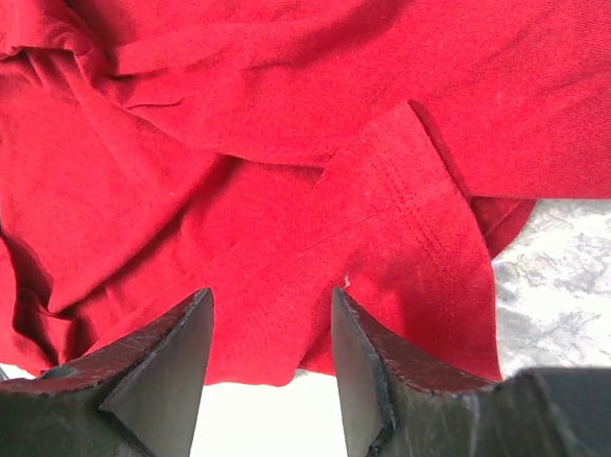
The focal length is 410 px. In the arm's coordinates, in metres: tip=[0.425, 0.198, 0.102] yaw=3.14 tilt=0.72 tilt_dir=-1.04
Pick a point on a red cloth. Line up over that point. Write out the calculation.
Red cloth: pixel (268, 151)
Going straight down, the gripper lands at: (317, 262)
Error right in the picture ≈ -0.029 m
Error up in the picture ≈ 0.050 m
Picture right, in the arm's axes = (cos(yaw), sin(yaw)) = (cos(3.14), sin(3.14)) = (-1.000, 0.002)
Picture up, in the arm's axes = (-sin(yaw), cos(yaw)) = (-0.002, -1.000)
Move = error right * picture right + error up * picture up = -0.029 * (-1.000, 0.002) + 0.050 * (-0.002, -1.000) = (0.029, -0.050) m
New position = tip + move = (0.425, 0.198) + (0.029, -0.050) = (0.454, 0.148) m
Distance to move = sqrt(0.029^2 + (-0.050)^2) = 0.058 m
Already lined up (within 0.02 m)? 0.058 >= 0.02, so no
